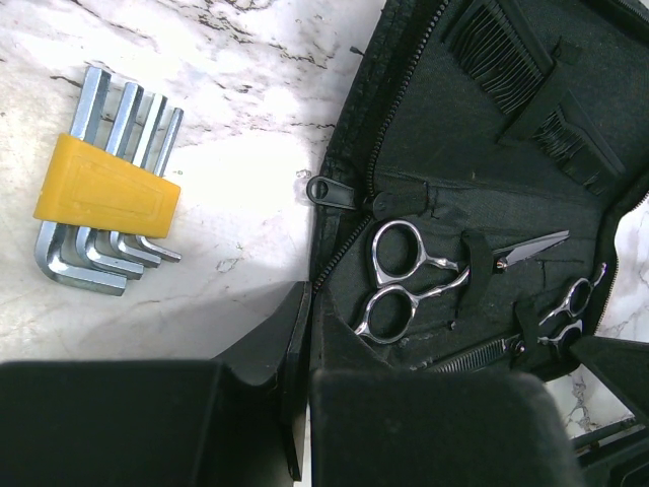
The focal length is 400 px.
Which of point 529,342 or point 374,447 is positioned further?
point 529,342

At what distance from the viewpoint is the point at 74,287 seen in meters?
0.11

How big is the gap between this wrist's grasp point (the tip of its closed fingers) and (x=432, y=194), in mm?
68

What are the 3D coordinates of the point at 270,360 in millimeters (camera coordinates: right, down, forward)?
(-11, 22, 79)

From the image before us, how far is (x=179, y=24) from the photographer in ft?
0.40

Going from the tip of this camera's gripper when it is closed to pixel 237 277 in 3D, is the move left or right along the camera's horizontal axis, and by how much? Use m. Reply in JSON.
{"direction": "left", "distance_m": 0.025}

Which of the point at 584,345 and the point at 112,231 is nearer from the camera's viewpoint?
the point at 112,231

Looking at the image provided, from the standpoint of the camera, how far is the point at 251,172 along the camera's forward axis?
13.8 centimetres

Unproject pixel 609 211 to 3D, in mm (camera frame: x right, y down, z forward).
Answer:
(170, -22, 236)

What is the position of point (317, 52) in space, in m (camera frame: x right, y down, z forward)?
(-0.003, -0.072, 0.146)

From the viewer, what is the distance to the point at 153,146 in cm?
12.0

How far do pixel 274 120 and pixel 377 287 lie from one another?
7.5 centimetres

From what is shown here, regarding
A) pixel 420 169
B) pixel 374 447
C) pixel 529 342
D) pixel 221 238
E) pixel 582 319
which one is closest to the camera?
pixel 374 447

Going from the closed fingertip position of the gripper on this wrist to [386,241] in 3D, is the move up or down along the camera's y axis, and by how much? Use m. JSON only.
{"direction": "up", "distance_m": 0.021}

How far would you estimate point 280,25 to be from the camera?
13.7cm

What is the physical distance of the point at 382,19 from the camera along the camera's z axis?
0.431 ft

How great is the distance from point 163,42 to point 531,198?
179 mm

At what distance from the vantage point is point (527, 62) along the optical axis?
150 mm

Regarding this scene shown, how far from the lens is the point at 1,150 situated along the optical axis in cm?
10.2

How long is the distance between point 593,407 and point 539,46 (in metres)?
0.27

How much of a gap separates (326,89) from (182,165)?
6.1 cm

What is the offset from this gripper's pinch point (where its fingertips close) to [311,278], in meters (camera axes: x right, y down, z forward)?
(0.001, -0.007, 0.003)

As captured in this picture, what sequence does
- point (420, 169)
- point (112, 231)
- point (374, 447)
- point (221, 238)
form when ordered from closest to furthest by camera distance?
point (374, 447)
point (112, 231)
point (221, 238)
point (420, 169)

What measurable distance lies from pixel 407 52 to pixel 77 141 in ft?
0.35

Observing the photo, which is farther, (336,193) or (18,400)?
(336,193)

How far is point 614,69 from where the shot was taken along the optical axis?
0.17 meters
